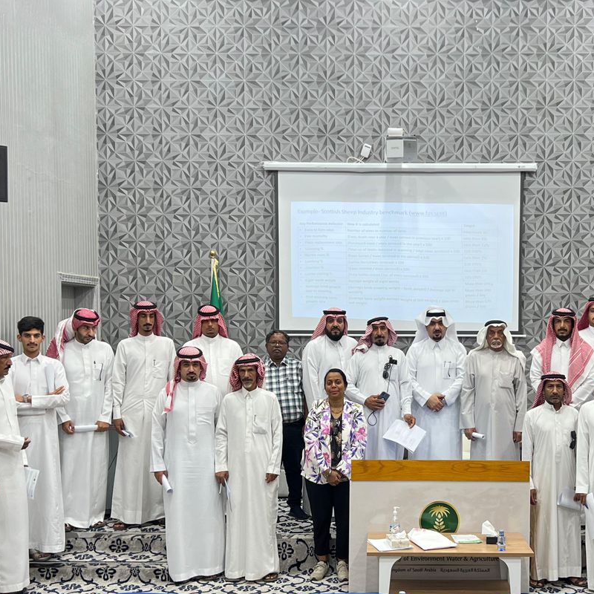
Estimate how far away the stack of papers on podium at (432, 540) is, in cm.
493.4
